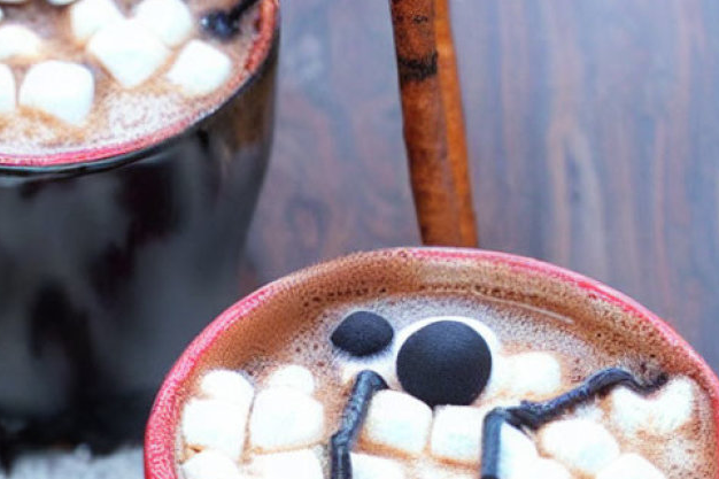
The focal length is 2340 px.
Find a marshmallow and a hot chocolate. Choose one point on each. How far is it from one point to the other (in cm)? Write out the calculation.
Marshmallow: at (654, 408), depth ≈ 41.3 cm
Hot chocolate: at (448, 458), depth ≈ 40.5 cm
Offset in the image plane ≈ 3.8 cm
Depth offset = 41.3 - 40.5 = 0.8 cm
Distance = sqrt(offset in the image plane^2 + depth offset^2) = sqrt(3.8^2 + 0.8^2) = 3.9 cm
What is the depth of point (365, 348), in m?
0.427
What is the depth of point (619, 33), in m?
0.573
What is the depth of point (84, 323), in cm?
48.4
